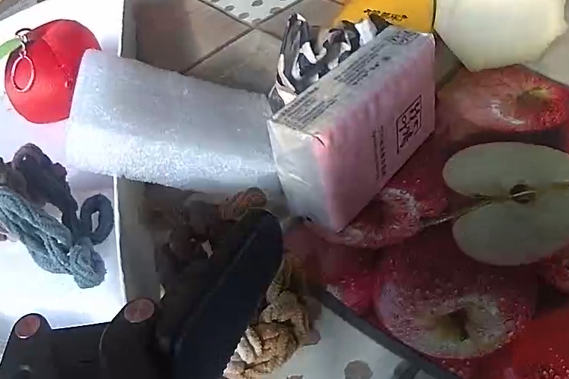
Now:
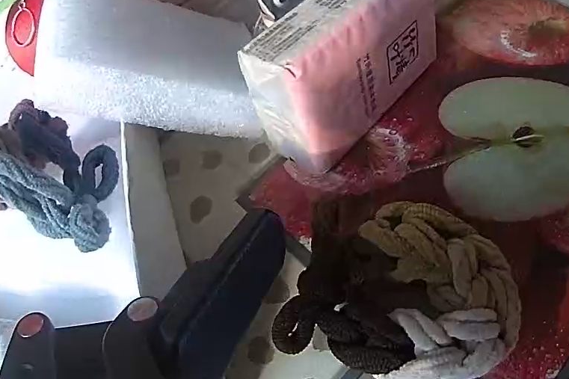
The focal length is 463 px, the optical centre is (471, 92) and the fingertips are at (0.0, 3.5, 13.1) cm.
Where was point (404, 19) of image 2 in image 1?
[411, 95]
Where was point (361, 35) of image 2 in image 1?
[377, 109]
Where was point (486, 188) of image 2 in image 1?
[490, 238]
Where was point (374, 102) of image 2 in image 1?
[384, 167]
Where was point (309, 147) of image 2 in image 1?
[328, 207]
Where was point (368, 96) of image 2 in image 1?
[380, 163]
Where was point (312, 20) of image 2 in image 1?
[333, 94]
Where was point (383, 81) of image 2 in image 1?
[392, 149]
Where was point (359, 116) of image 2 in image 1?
[372, 180]
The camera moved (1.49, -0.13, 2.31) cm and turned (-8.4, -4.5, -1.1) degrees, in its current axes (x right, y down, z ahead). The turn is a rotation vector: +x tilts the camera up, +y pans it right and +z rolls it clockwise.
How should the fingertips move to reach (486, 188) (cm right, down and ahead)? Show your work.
Match in image 1: (490, 238)
Lens distortion: small
Corrected for the turn = (490, 238) rotated by (8.4, 4.5, 1.1) degrees = (523, 167)
Parallax in x = 523 - 486 = 37 px
Pixels from centre = 523 - 471 = 52 px
Depth = (focal length * move right - pixels from centre * move ahead) / parallax = (463 * 1.49 - 52 * 2.31) / 37 = (689.87 - 120.12) / 37 = 569.75 / 37 = 15.4 cm
Right of the camera = (x - centre x) * depth / focal length = (486 - 471) * 15.4 / 463 = 0.5 cm
Down from the camera = (y - centre y) * depth / focal length = (188 - 92) * 15.4 / 463 = 3.2 cm
From the fingertips = (right, down, depth) - fingertips = (0.5, 3.2, 15.4) - (0.0, 3.5, 13.1) = (0.5, -0.3, 2.3) cm
Between the fingers? no
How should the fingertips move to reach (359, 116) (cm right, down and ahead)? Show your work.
Match in image 1: (372, 180)
Lens distortion: small
Corrected for the turn = (372, 180) rotated by (8.4, 4.5, 1.1) degrees = (410, 109)
Parallax in x = 410 - 359 = 51 px
Pixels from centre = 410 - 471 = -61 px
Depth = (focal length * move right - pixels from centre * move ahead) / parallax = (463 * 1.49 - (-61) * 2.31) / 51 = (689.87 - (-140.91)) / 51 = 830.78 / 51 = 16.3 cm
Right of the camera = (x - centre x) * depth / focal length = (359 - 471) * 16.3 / 463 = -3.9 cm
Down from the camera = (y - centre y) * depth / focal length = (116 - 92) * 16.3 / 463 = 0.8 cm
From the fingertips = (right, down, depth) - fingertips = (-3.9, 0.8, 16.3) - (0.0, 3.5, 13.1) = (-3.9, -2.7, 3.2) cm
Between the fingers? no
